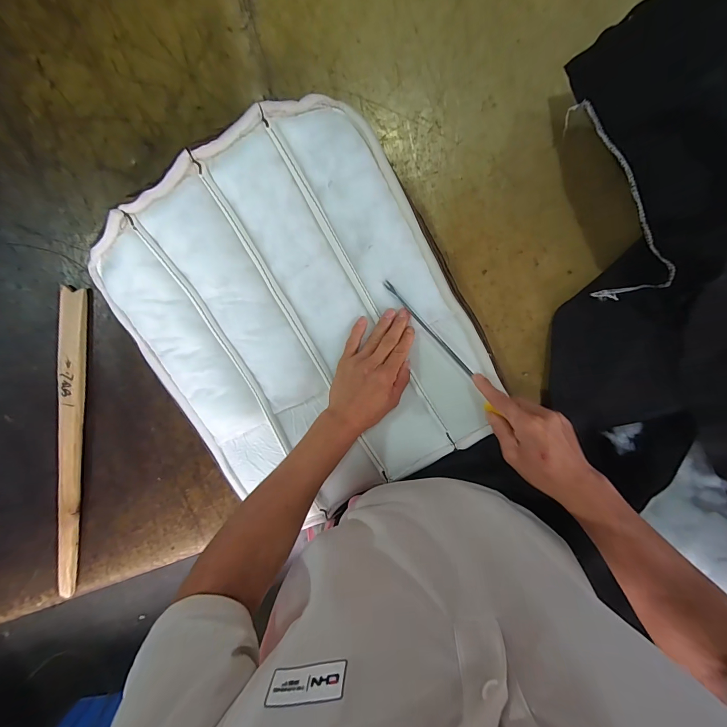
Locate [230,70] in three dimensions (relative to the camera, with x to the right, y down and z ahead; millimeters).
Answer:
(-167, -368, 429)

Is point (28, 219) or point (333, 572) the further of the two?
point (28, 219)

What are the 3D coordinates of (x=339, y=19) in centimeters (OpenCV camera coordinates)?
(-2.9, -41.8, 41.5)

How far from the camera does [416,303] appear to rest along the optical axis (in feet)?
1.455

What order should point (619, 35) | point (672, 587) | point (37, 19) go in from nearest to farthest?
1. point (672, 587)
2. point (619, 35)
3. point (37, 19)

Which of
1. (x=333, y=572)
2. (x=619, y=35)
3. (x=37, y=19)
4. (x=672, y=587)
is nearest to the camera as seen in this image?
(x=333, y=572)

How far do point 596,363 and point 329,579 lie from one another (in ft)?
1.394

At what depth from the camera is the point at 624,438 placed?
0.497 meters

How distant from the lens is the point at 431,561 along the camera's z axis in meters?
0.266

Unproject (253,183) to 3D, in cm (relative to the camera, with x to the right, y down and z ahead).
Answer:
(-12.7, -20.7, 39.4)

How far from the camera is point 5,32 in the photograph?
43.5 centimetres

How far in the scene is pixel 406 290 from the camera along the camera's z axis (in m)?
0.440

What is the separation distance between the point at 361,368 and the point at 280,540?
0.680ft

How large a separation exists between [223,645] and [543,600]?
22.4cm

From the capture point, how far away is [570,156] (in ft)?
1.423

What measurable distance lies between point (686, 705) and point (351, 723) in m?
0.169

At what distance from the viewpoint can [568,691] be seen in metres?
0.167

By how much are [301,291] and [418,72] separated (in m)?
0.308

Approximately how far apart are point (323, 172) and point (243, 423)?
338 millimetres

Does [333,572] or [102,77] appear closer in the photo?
[333,572]

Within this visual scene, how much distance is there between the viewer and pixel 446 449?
480 mm

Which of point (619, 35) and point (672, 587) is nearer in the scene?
point (672, 587)

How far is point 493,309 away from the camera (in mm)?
469
